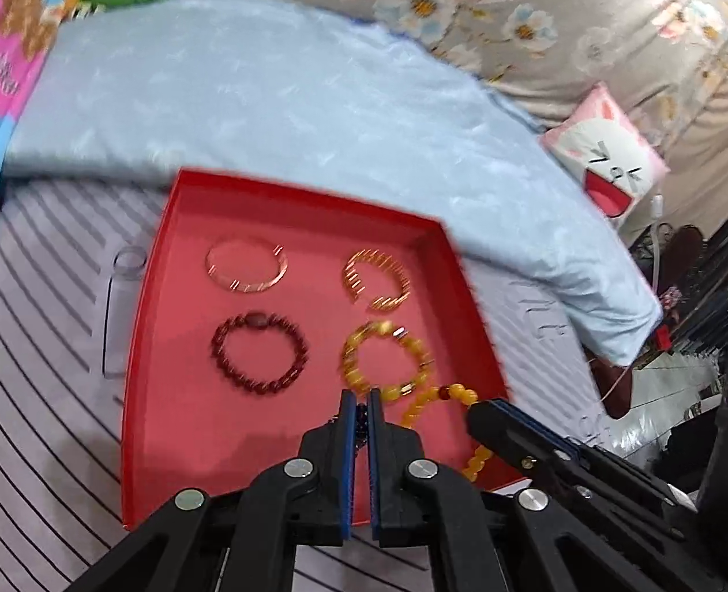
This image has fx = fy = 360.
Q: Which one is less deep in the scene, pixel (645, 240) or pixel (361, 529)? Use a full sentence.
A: In this photo, of pixel (645, 240) and pixel (361, 529), the one closer to the camera is pixel (361, 529).
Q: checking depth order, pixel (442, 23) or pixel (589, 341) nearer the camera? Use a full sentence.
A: In this photo, of pixel (442, 23) and pixel (589, 341), the one closer to the camera is pixel (589, 341).
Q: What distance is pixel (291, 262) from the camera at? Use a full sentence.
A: Seen from the camera, pixel (291, 262) lies at a depth of 0.285 metres.
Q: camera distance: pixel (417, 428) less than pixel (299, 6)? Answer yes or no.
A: Yes
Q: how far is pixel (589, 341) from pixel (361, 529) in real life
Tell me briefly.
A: Straight-line distance, pixel (361, 529) to pixel (589, 341): 0.528 metres.
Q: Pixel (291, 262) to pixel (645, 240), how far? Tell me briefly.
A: Between pixel (291, 262) and pixel (645, 240), the distance is 1.468 metres.
